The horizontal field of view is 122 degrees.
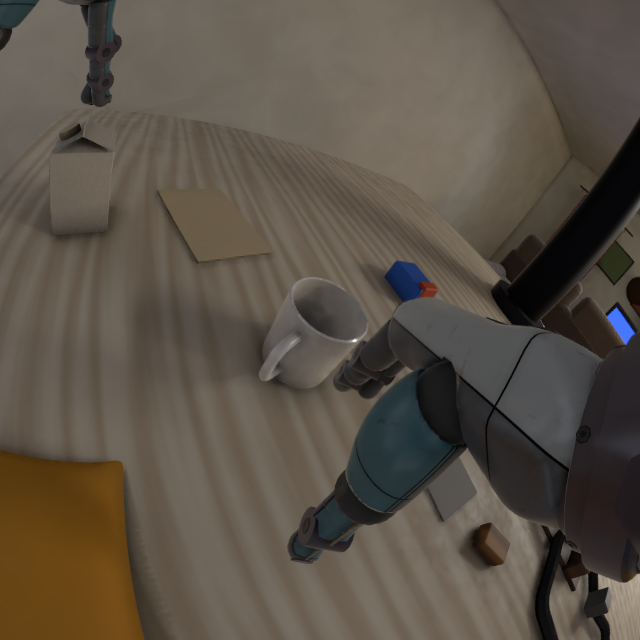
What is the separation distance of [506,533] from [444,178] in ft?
9.97

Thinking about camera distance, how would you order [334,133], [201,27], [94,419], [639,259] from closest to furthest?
[94,419] < [201,27] < [334,133] < [639,259]

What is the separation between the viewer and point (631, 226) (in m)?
2.49

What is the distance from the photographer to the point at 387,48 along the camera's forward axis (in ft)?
4.45

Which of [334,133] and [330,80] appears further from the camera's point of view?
[334,133]

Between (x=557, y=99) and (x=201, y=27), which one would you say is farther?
(x=557, y=99)

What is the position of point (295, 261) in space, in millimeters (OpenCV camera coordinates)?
(-42, -101, 510)

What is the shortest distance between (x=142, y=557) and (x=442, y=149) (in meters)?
3.02

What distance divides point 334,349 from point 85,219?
1.251ft

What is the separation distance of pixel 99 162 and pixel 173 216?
0.17 meters

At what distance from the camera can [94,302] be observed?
276mm

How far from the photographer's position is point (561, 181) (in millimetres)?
3318

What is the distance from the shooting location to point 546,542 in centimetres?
31.2

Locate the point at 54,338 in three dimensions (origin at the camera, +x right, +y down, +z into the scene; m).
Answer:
(-0.275, 0.019, 0.224)

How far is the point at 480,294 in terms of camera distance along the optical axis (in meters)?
0.89

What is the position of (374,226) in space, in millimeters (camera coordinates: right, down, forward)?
(155, -267, 817)

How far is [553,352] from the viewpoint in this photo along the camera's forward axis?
0.06m

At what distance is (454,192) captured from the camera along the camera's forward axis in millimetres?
2834

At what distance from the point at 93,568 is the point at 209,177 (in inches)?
27.28

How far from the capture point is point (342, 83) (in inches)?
59.27

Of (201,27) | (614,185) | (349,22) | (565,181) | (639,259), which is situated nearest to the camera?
(614,185)

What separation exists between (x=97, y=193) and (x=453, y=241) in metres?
1.27

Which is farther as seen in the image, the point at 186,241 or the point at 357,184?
the point at 357,184
